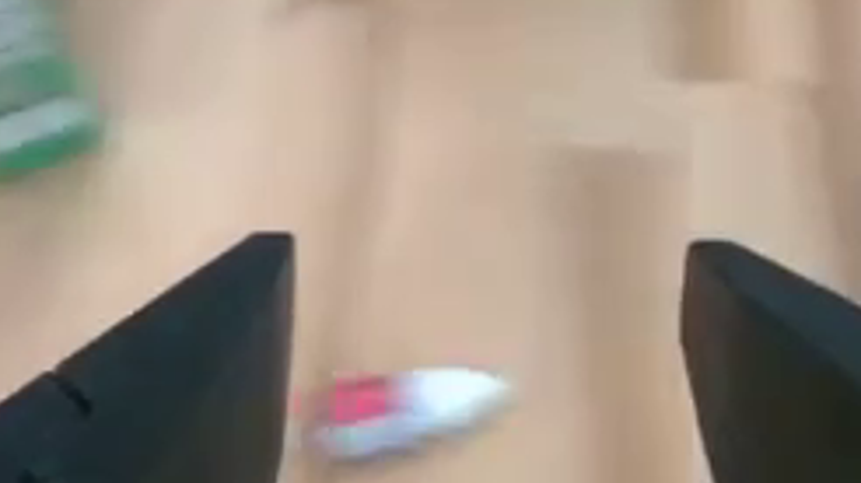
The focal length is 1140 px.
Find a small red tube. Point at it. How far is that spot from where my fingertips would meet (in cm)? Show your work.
Where the fingertips would meet: at (514, 276), depth ≈ 10.9 cm
Small red tube: at (411, 411), depth ≈ 29.4 cm
Ahead = object depth − fingertip depth = 29.4 − 10.9 = 18.5 cm
Right of the fingertips ≈ -0.9 cm
Down from the fingertips ≈ 6.7 cm
Distance = √(ahead² + right² + down²) = √(18.5² + (-0.9)² + 6.7²) = 19.7 cm
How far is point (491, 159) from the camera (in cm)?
36.2
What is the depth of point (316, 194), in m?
0.358
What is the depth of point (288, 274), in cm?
10.3
